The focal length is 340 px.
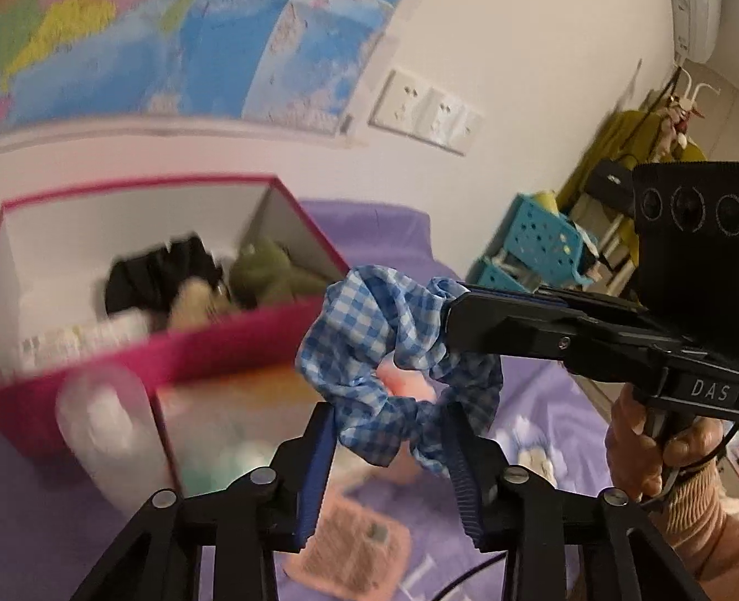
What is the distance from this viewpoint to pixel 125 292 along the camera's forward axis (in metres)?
0.211

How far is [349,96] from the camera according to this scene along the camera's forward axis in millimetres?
371

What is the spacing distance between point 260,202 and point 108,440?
294 millimetres

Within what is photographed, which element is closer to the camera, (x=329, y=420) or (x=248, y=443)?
(x=329, y=420)

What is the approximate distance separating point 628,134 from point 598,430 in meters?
1.044

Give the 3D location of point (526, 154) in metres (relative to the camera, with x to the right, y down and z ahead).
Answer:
(0.373, -0.363, 0.714)

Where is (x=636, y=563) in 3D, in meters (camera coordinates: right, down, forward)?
(0.055, 0.054, 0.038)

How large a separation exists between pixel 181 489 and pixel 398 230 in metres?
0.509

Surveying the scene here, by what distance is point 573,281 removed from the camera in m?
0.780

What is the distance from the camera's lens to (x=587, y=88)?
66.8cm

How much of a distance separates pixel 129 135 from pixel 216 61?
108 millimetres

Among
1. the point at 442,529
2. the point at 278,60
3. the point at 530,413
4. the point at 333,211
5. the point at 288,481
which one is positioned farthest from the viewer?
the point at 333,211

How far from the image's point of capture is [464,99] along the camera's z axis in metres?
0.479

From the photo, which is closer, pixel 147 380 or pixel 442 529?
pixel 147 380

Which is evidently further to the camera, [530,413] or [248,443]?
[530,413]

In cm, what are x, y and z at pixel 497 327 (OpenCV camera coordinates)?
(3.9, 0.8, 10.0)

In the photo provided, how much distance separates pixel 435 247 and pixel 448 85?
38.6cm

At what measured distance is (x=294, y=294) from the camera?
255 mm

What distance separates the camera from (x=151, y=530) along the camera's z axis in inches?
1.93

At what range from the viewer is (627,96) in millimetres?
841

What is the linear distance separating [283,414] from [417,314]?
0.416 ft

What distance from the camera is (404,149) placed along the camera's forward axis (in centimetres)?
49.3

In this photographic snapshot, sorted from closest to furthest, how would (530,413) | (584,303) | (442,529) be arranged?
1. (584,303)
2. (442,529)
3. (530,413)
